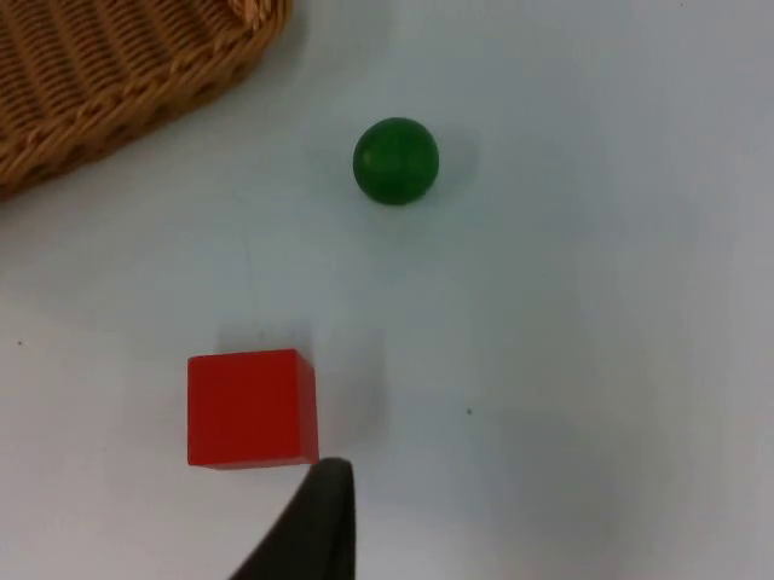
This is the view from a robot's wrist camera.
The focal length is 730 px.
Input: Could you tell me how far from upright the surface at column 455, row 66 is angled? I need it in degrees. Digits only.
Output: 90
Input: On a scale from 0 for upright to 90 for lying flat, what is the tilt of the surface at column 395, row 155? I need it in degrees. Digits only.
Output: 77
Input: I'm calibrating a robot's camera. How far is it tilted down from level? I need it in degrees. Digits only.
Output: 72
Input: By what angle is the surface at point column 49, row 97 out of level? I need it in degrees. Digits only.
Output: 1
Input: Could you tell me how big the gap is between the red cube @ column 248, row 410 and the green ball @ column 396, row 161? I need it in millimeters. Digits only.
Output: 90
